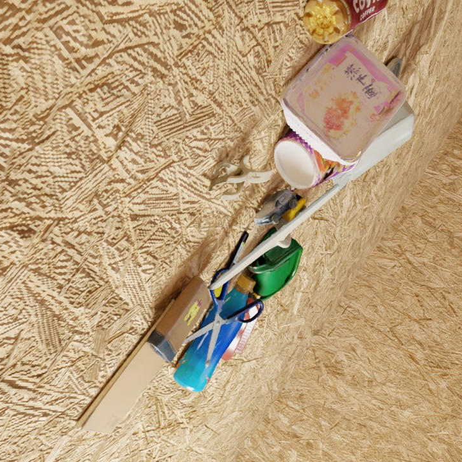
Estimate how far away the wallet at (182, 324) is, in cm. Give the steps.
Edge pixels: (205, 283), (157, 353)
Actual size across the line of sight: about 12.1 cm
Size in the image = sqrt((205 - 157)^2 + (353 - 283)^2) = 85 px
Focal length: about 590 px
Distance from the camera = focal length * actual size / size in the image = 590 * 12.1 / 85 = 84.0 cm
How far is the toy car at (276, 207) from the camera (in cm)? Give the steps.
Edge pixels: (256, 225), (293, 191)
Actual size across the line of sight: about 8.2 cm
Size in the image = sqrt((293 - 256)^2 + (225 - 191)^2) = 50 px
Distance from the camera = focal length * actual size / size in the image = 590 * 8.2 / 50 = 96.8 cm
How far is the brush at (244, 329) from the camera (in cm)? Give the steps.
Edge pixels: (253, 298), (225, 360)
Actual size across the line of sight: about 12.8 cm
Size in the image = sqrt((253 - 225)^2 + (360 - 298)^2) = 68 px
Distance from the camera = focal length * actual size / size in the image = 590 * 12.8 / 68 = 111.1 cm
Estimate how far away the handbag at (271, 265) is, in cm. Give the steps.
Edge pixels: (254, 286), (302, 251)
Actual size across the line of sight: about 11.4 cm
Size in the image = sqrt((302 - 254)^2 + (286 - 251)^2) = 59 px
Distance from the camera = focal length * actual size / size in the image = 590 * 11.4 / 59 = 114.0 cm
